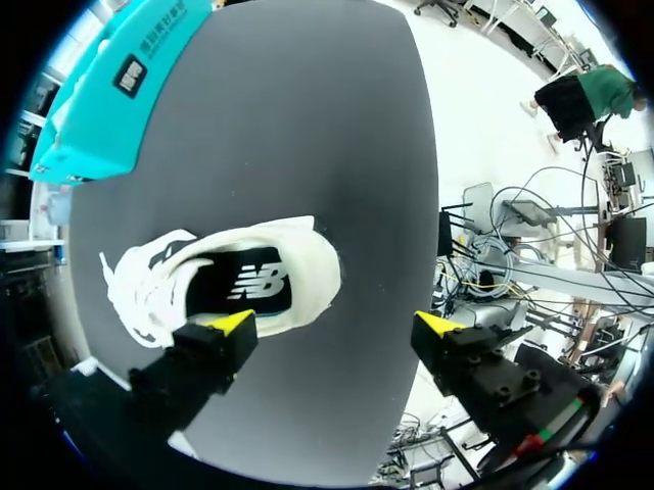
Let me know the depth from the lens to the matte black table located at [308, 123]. Close to 21.6 cm.
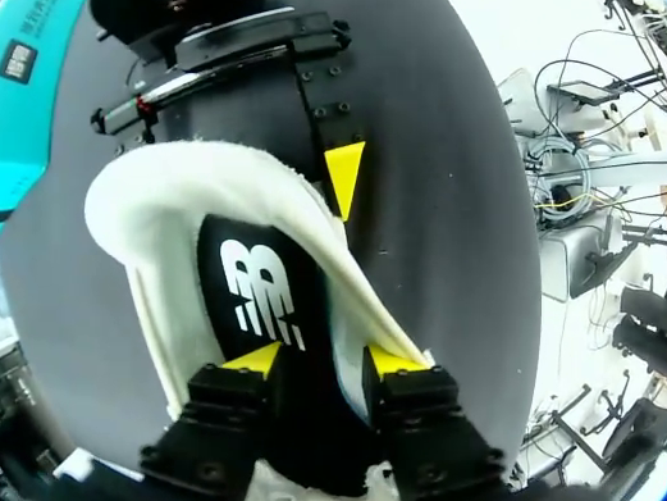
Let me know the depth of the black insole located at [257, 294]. Close to 12.1 cm.
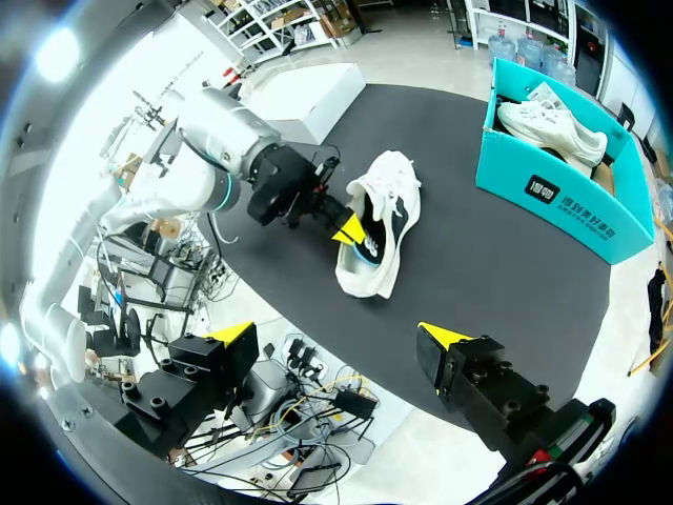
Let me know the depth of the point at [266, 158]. Close to 26.9 cm.
